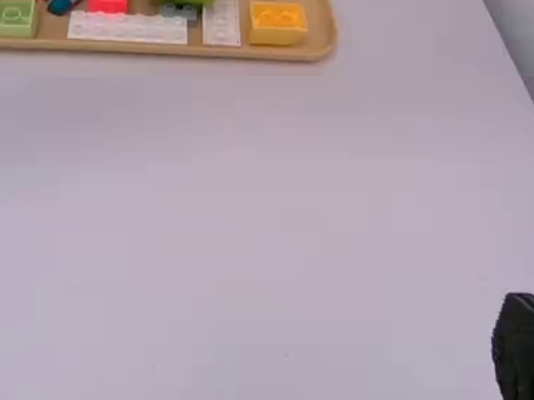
(1) To push the green box-shaped block at (x=13, y=18) toward the yellow block at (x=278, y=22), which side of the green box-shaped block at (x=13, y=18) does my hand go on, left or right, from the camera's view?
Solution: Left.
(2) If the camera were pointing due north, would the yellow block at (x=278, y=22) be west or east of the green box-shaped block at (x=13, y=18)?
Solution: East.
